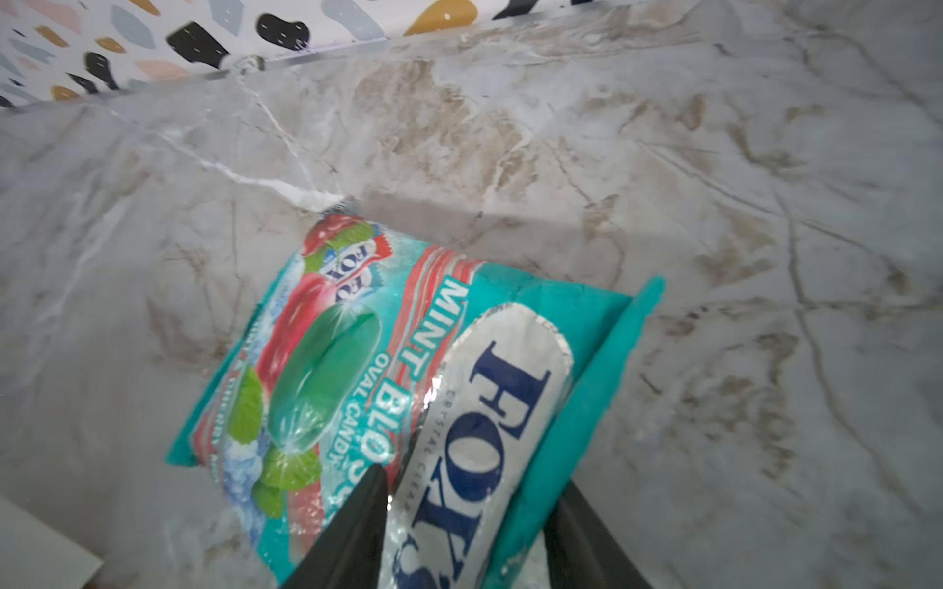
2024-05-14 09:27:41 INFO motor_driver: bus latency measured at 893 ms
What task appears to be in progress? Grasping a candy packet
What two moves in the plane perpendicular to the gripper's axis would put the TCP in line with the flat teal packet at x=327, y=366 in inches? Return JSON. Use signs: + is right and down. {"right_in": -1.7, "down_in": -0.8}
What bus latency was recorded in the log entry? 893 ms
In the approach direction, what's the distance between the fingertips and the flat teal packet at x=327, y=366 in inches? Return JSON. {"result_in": 1.0}
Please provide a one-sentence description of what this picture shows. A teal Fox's candy packet lies on a marbled grey and brown surface, with two dark gripper fingers at the bottom edge of the view and a patterned item along the top.
